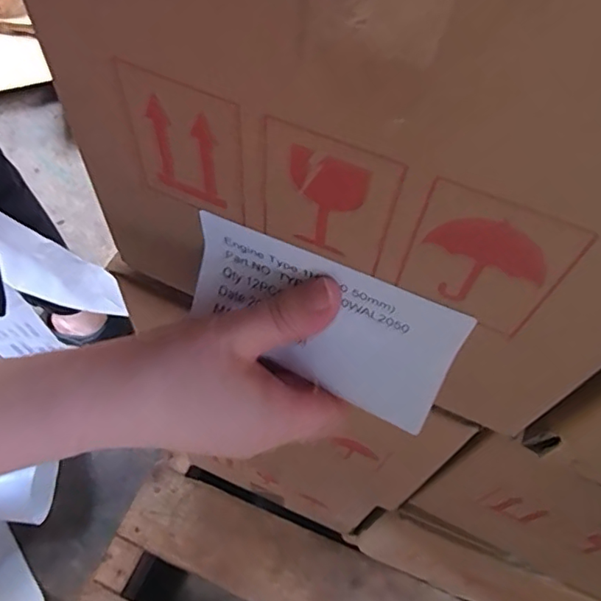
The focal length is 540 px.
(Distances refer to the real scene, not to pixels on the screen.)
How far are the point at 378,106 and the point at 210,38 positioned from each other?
0.053m

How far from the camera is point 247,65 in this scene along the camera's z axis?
0.158 meters

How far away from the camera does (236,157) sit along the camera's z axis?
0.623ft

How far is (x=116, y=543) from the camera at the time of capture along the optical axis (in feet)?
2.179

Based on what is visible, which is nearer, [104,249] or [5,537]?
[5,537]

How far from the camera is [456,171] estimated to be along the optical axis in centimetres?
15.5

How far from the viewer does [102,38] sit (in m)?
0.174

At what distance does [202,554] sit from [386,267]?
578mm

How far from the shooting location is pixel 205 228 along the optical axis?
235 mm

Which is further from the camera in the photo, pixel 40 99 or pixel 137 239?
pixel 40 99

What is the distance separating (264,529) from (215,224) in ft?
1.807

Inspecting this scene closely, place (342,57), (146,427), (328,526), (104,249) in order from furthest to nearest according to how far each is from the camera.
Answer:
(104,249) → (328,526) → (146,427) → (342,57)

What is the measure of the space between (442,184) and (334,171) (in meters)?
0.035

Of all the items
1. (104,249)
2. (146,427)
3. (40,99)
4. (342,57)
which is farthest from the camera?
(40,99)

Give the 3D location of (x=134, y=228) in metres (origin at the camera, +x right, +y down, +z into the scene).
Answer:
(-0.082, -0.035, 0.266)

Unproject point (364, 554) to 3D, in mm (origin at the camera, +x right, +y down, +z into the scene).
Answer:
(80, 316, 672)

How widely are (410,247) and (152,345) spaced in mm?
107

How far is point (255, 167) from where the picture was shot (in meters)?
0.189

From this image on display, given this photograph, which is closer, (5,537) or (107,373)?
(107,373)

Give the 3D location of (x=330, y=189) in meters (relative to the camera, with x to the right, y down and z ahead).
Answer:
(0.010, -0.037, 0.182)

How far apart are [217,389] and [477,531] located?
321 mm

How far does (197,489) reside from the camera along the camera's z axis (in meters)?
0.699

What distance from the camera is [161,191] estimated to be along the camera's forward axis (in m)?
0.227
